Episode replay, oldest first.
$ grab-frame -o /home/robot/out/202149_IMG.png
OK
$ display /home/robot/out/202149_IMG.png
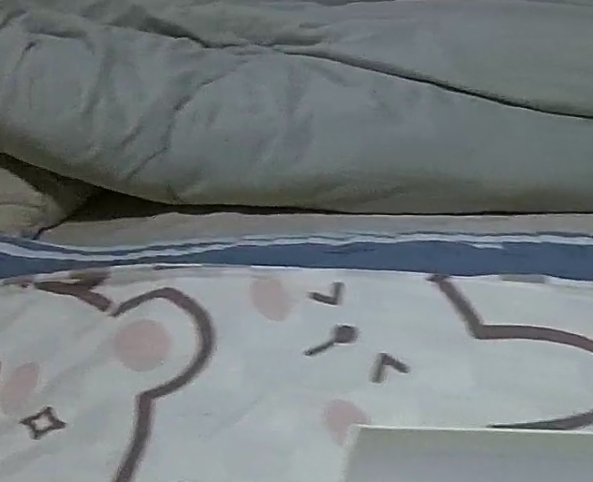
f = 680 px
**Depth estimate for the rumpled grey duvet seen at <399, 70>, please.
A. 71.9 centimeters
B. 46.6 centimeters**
A

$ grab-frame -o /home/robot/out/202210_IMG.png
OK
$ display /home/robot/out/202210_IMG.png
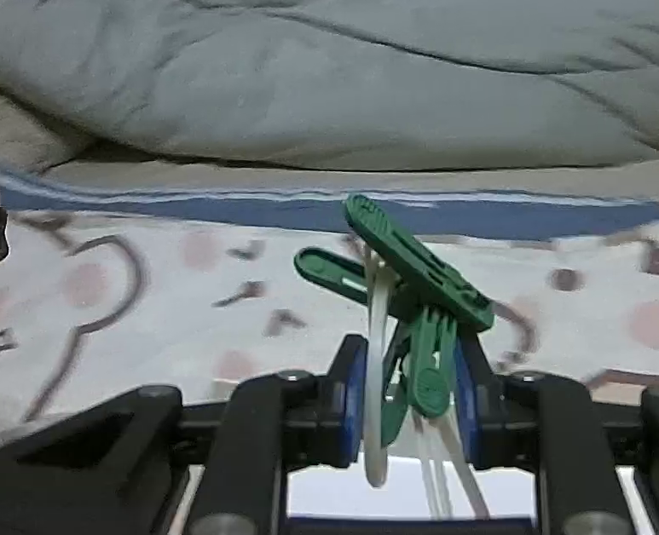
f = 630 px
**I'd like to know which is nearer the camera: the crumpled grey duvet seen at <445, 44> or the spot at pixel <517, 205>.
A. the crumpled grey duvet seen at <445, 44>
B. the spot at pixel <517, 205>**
B

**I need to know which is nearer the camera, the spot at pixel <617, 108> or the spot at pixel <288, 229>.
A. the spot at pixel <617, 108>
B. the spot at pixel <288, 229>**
B

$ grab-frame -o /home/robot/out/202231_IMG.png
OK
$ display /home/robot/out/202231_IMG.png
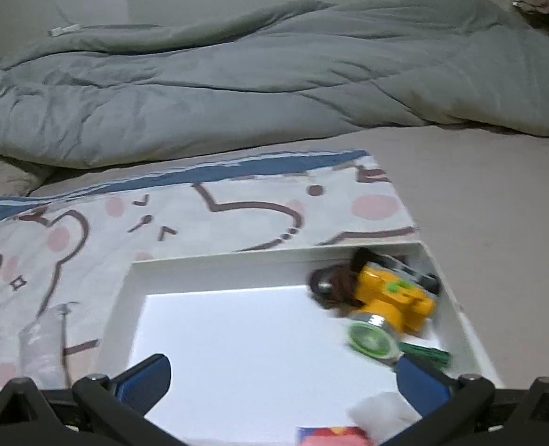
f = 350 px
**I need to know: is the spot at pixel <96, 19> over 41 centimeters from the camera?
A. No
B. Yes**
B

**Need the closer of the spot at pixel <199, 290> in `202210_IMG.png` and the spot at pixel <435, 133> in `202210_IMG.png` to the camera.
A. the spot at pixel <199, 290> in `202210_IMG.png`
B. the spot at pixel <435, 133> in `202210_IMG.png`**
A

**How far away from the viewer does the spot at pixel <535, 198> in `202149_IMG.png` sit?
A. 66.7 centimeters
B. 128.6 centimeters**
A

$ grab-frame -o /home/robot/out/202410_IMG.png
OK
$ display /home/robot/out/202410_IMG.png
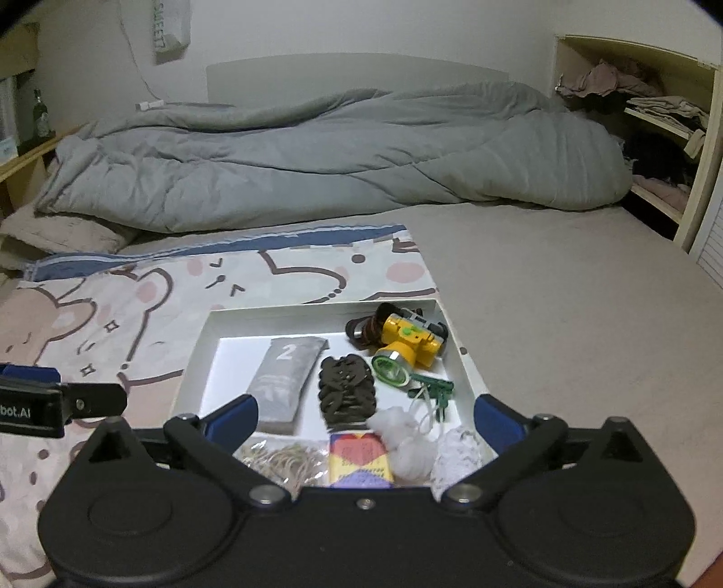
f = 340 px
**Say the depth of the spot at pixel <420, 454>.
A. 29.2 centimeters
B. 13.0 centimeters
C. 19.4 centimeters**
A

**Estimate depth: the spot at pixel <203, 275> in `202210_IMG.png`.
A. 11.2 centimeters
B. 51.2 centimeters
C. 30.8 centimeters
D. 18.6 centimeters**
B

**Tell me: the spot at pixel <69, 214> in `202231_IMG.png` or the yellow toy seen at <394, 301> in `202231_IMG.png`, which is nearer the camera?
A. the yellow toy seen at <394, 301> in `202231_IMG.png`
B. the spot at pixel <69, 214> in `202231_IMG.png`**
A

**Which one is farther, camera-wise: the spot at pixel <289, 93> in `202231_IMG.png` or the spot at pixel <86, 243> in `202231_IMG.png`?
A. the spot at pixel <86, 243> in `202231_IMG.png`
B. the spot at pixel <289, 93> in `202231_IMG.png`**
B

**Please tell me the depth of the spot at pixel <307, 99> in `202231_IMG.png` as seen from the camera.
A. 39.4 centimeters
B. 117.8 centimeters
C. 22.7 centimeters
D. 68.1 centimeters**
D

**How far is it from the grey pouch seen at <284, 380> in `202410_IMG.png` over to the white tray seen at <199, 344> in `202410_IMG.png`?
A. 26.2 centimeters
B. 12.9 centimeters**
B

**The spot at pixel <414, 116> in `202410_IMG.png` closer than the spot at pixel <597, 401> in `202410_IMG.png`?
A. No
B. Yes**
A

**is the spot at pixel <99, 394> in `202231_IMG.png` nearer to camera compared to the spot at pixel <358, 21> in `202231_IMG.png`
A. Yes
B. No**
A

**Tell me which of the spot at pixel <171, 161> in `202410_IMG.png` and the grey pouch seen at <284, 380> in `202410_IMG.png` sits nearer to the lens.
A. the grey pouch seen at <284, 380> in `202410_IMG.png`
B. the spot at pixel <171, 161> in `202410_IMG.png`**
A

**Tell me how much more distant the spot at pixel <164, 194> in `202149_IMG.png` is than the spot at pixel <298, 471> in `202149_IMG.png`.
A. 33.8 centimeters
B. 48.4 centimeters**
A

